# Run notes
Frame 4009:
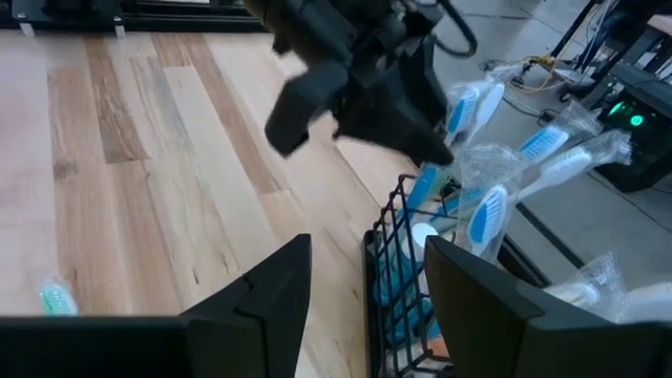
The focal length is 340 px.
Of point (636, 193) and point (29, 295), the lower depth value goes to point (29, 295).
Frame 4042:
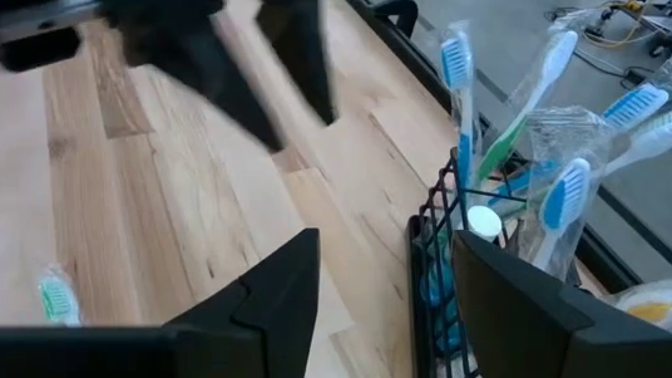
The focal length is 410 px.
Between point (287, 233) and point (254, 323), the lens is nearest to point (254, 323).
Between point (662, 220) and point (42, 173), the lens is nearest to point (42, 173).
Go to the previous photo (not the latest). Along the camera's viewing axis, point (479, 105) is 0.258 m out.
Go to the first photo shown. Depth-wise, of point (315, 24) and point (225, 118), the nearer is point (315, 24).
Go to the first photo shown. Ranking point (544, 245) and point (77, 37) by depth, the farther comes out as point (544, 245).
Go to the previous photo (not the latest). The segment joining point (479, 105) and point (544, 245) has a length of 1.787 m.
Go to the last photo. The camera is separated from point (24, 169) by 0.329 m.
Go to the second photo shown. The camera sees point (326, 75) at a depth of 0.187 m.
